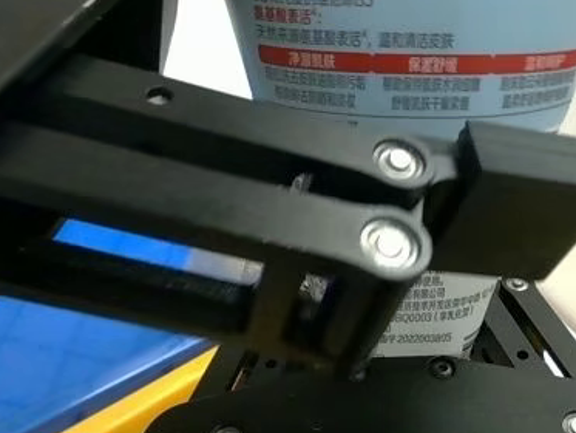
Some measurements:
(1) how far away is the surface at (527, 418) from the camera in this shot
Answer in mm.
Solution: The surface at (527, 418) lies at roughly 108 mm from the camera.
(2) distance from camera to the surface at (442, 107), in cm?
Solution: Measured from the camera, the surface at (442, 107) is 9.1 cm away.
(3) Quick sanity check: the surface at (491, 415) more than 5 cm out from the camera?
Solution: Yes
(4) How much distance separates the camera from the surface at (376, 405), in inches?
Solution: The surface at (376, 405) appears at a camera distance of 4.4 in.
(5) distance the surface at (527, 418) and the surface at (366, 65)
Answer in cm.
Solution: distance from the surface at (527, 418) to the surface at (366, 65) is roughly 7.0 cm
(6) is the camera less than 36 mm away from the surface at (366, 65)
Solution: No
